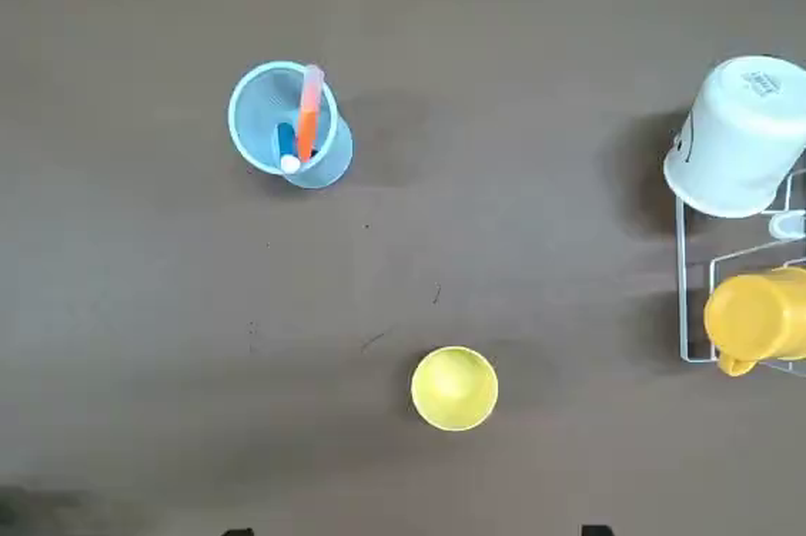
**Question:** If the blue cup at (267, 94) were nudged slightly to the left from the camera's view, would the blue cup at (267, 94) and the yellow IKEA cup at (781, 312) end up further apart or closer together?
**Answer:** further apart

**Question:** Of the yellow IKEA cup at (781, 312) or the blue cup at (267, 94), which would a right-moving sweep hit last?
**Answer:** the yellow IKEA cup

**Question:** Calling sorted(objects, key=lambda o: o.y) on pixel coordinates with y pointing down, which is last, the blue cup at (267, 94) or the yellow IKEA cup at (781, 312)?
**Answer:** the yellow IKEA cup

